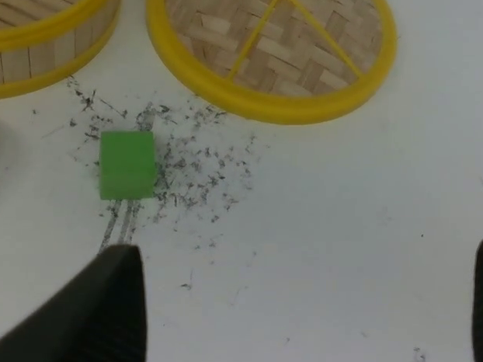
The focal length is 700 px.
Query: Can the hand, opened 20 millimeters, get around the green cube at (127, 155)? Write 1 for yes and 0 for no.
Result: 0
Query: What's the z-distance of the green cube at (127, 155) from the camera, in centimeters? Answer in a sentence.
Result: Measured from the camera, the green cube at (127, 155) is 46.7 centimeters away.
